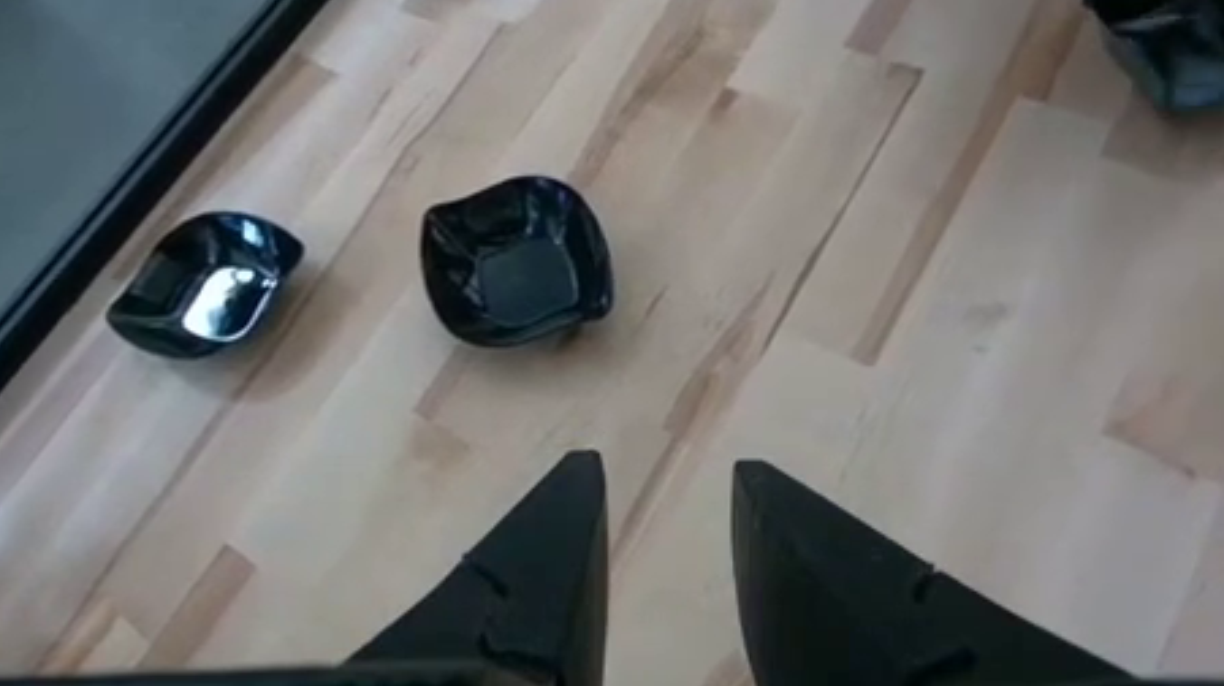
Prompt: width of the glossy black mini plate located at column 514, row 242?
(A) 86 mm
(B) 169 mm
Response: A

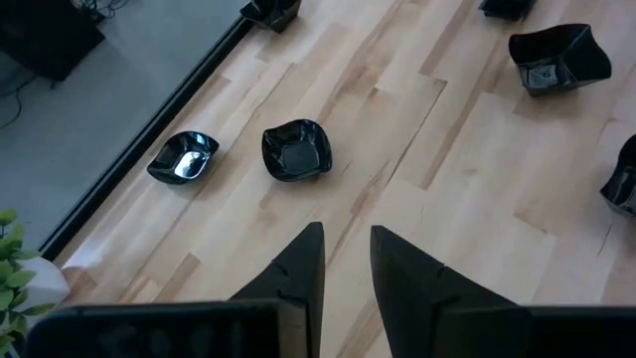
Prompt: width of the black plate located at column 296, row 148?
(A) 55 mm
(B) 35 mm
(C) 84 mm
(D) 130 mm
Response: C

